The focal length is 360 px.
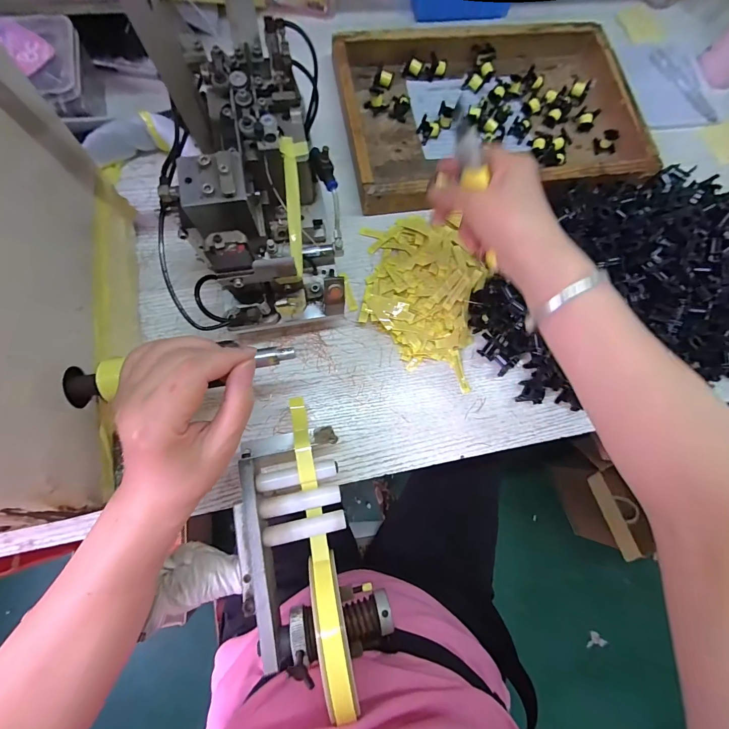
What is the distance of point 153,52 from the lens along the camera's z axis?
208 mm

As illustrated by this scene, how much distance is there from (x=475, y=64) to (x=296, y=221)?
37.5 cm

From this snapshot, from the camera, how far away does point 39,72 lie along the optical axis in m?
0.35

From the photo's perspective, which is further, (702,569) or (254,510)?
(254,510)

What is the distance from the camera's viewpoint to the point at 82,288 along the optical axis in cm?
27.4

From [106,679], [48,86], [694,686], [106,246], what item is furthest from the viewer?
[48,86]

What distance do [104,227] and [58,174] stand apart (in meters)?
0.05

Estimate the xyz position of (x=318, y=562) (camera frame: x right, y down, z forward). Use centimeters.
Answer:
(-3.5, 14.8, 26.7)

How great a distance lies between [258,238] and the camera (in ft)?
1.02

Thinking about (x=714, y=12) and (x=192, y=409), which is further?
(x=714, y=12)

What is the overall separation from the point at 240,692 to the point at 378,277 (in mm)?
432

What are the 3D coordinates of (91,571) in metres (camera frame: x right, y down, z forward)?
(-0.168, 0.127, 0.218)

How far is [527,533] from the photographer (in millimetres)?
1115

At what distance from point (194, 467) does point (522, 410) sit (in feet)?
1.01

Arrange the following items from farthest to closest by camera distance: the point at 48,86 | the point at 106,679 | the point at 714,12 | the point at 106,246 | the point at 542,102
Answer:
the point at 714,12 → the point at 542,102 → the point at 48,86 → the point at 106,246 → the point at 106,679

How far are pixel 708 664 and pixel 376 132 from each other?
0.53 meters

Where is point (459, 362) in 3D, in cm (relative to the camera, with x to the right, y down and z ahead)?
(10.0, -0.2, 37.3)

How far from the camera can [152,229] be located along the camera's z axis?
37.3 cm

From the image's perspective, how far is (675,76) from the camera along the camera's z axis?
0.48 meters

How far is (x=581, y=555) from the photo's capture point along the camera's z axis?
988 mm

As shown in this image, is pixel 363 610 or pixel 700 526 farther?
pixel 363 610

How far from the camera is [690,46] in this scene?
0.50 m

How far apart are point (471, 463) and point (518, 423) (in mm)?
204
